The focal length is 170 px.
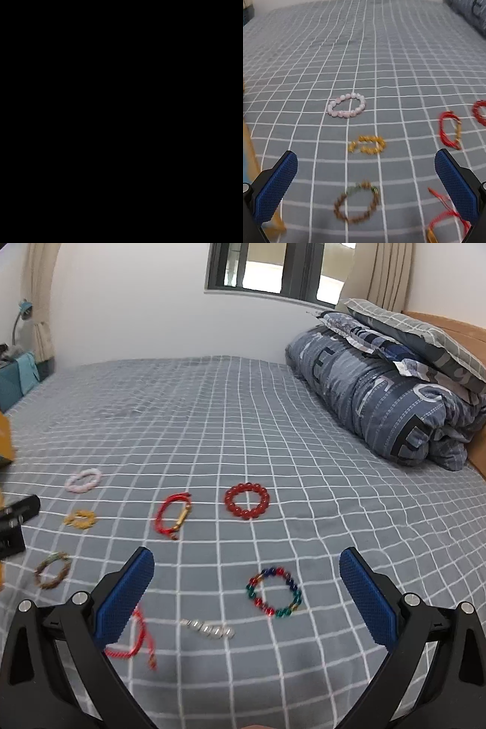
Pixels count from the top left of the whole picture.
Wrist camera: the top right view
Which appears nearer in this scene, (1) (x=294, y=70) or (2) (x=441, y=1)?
(1) (x=294, y=70)

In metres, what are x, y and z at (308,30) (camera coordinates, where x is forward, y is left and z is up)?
(0.699, 0.273, 0.431)

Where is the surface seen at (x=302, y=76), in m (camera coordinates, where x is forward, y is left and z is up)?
(0.428, 0.166, 0.118)

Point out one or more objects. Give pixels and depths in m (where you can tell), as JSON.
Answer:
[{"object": "gold bar", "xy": [447, 232], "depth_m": 0.174}, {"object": "pink bead bracelet", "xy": [347, 105]}, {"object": "grey checked bed", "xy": [395, 57], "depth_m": 0.487}]

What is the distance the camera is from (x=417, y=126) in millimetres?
297

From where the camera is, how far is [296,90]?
38.4cm

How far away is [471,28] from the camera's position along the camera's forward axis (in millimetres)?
698

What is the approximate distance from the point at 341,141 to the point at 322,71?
0.803 ft

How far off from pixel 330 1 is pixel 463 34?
83.6 cm

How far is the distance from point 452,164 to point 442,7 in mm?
1135

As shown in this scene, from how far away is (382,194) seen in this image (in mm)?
222

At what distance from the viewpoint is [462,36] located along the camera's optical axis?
2.074 ft

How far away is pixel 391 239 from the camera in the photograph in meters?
0.177

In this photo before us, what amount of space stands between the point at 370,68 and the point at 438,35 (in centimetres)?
42.6

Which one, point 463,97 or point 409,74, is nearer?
point 463,97

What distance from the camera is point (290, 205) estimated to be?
21.2cm

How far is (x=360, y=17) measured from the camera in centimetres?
76.0

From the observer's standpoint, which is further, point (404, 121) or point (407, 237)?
point (404, 121)
